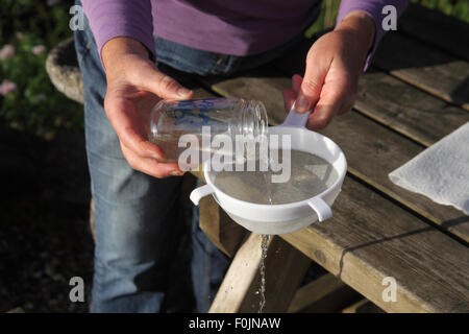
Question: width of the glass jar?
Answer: 2.5 inches.

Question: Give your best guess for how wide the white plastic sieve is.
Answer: 5.2 inches.

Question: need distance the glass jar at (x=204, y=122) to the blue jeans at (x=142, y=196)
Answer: 10.7 inches.

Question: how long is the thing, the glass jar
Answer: 5.2 inches.

